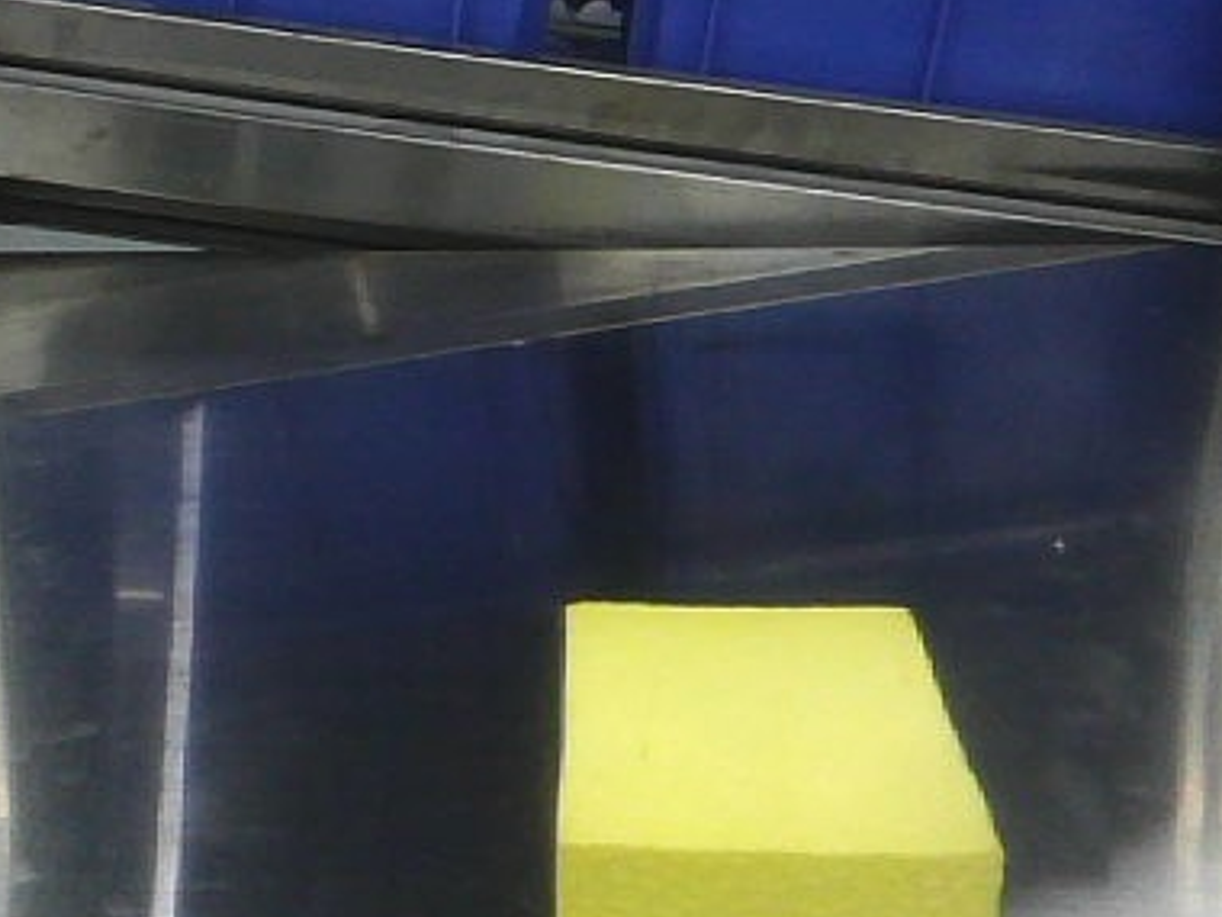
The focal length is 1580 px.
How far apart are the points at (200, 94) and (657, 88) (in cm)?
19.8
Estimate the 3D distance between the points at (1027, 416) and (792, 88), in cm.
19.8
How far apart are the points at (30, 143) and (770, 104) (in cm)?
31.3
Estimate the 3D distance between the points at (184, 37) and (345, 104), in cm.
7.4
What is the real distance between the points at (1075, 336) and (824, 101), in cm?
17.1
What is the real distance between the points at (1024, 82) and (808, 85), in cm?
9.6
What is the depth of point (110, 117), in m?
0.649
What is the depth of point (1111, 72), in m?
0.705
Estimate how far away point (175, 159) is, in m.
0.655
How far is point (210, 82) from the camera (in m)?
0.683
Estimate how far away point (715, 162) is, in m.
0.696
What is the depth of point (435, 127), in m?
0.690
